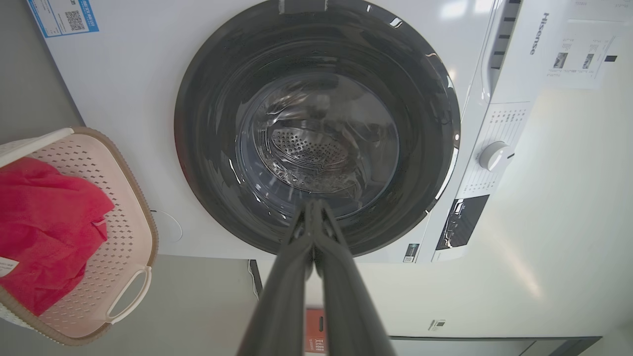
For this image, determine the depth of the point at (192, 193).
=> 52.9 cm
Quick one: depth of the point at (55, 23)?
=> 38.0 cm
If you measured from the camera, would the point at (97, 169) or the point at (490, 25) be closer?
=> the point at (490, 25)
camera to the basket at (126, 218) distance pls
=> 47.3 cm
